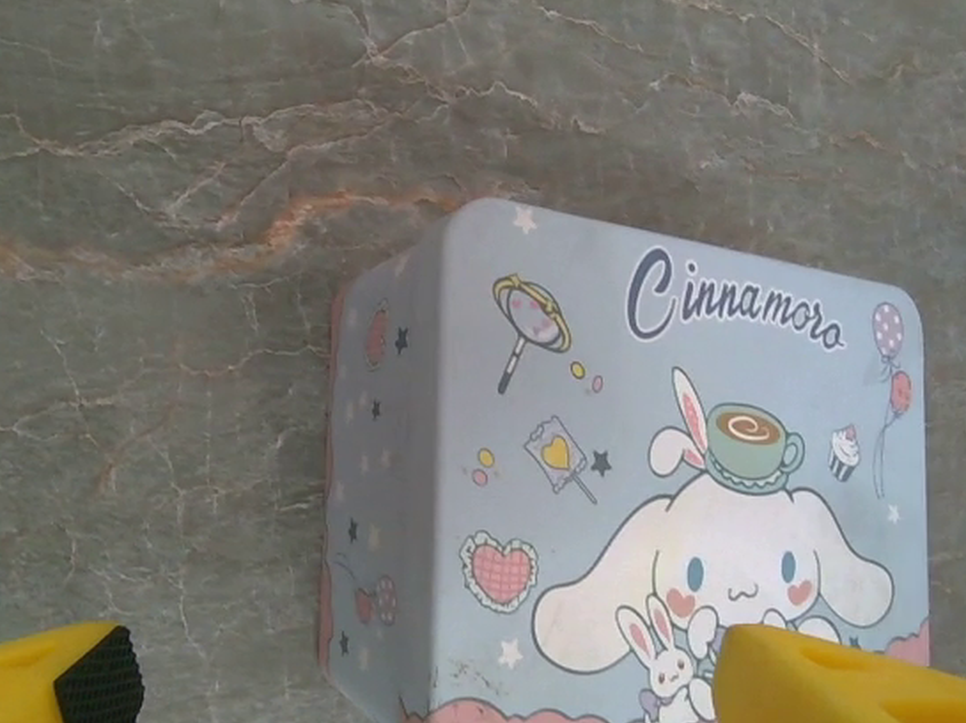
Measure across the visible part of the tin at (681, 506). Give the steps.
Real size ~ 17.9 cm
Edges: (326, 513), (925, 502)
Apparent size = sqrt((925 - 326)**2 + (513 - 502)**2) = 599 px
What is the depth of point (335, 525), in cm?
19.5
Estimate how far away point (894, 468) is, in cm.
20.3
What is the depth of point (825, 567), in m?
0.186
